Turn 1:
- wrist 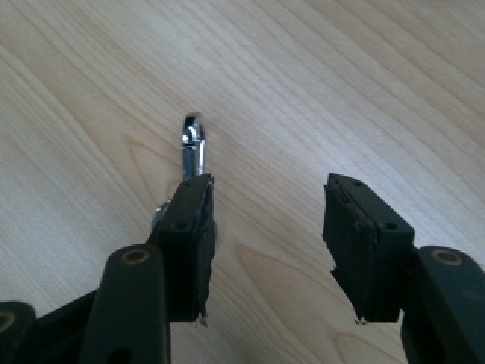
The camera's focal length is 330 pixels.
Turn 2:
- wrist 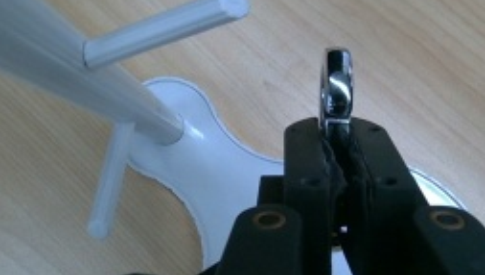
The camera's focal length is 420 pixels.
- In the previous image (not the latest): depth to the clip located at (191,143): 13.4 cm
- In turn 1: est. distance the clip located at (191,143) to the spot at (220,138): 2.5 cm
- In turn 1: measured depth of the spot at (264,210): 15.1 cm
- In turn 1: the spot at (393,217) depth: 7.5 cm
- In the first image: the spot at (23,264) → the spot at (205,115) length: 11.0 cm
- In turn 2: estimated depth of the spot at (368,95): 24.9 cm
